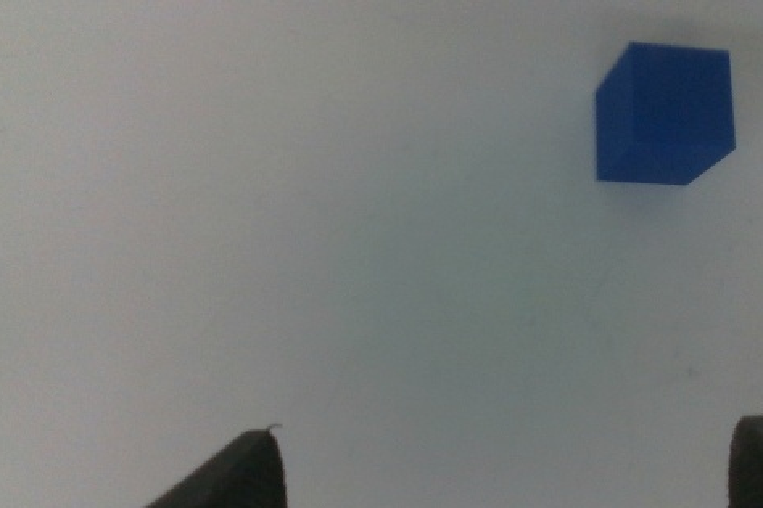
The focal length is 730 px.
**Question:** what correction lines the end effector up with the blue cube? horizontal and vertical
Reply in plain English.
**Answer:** In the plane normal to the approach direction, the tool must move to align with the blue cube by 3.1 in to the right and 1.1 in up.

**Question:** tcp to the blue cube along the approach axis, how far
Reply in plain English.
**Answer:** The gripper's remaining advance to be level with the blue cube is 9.5 in.

